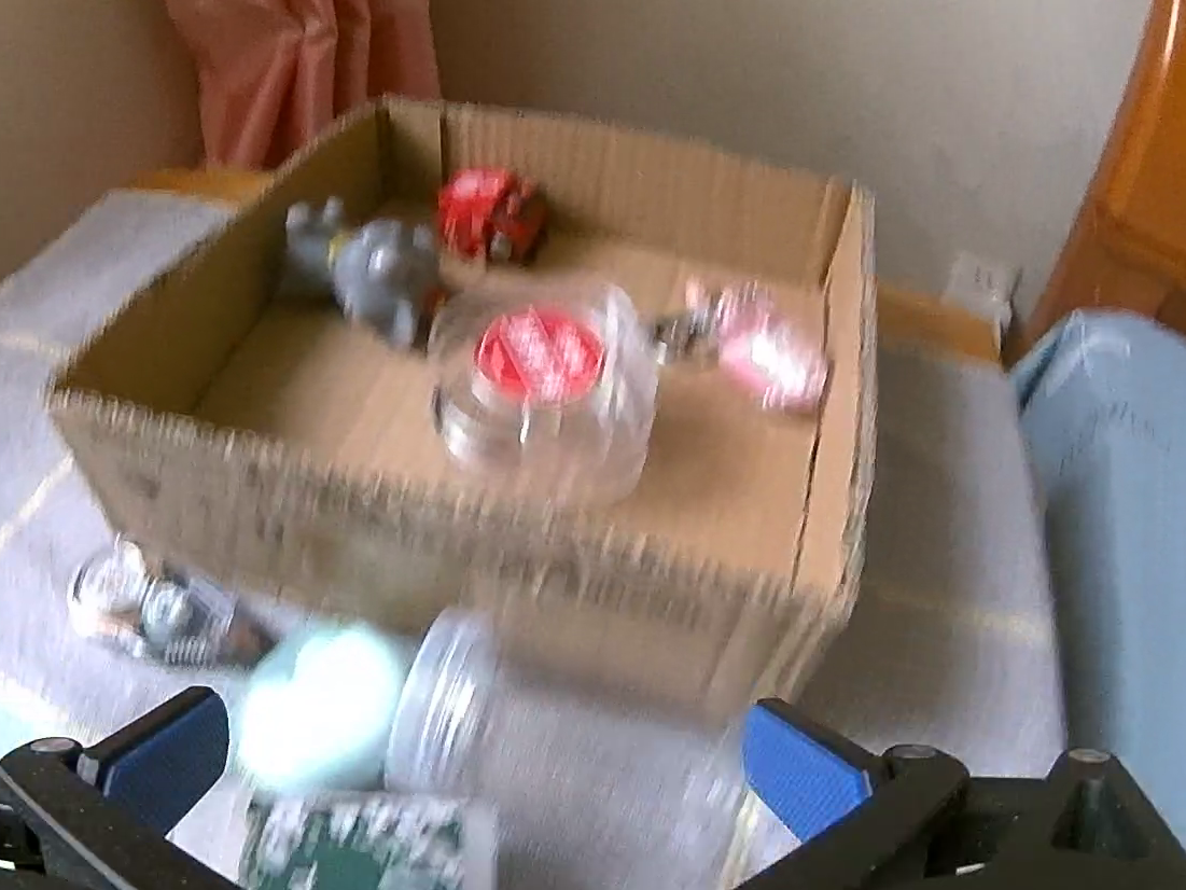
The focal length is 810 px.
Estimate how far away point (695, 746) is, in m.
0.240
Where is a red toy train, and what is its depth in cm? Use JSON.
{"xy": [490, 210], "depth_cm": 35.8}
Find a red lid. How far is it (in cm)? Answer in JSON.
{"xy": [544, 388], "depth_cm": 25.9}
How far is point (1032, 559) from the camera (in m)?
0.282
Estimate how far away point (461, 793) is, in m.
0.216
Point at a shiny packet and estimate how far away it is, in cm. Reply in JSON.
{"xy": [151, 614], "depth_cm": 26.3}
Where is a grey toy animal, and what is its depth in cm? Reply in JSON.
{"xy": [377, 264], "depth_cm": 30.7}
